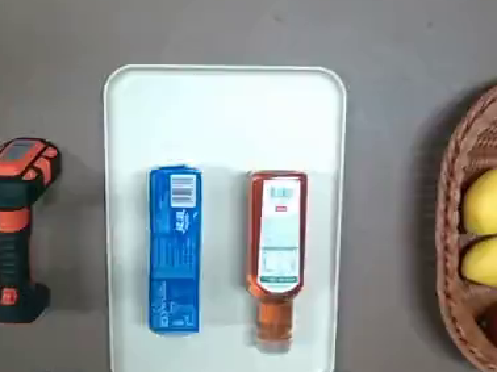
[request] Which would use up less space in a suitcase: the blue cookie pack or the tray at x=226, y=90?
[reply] The blue cookie pack
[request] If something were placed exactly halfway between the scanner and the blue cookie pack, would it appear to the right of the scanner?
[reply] Yes
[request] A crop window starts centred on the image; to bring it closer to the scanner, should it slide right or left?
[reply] Left
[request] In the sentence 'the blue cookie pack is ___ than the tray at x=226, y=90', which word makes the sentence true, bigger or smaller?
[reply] Smaller
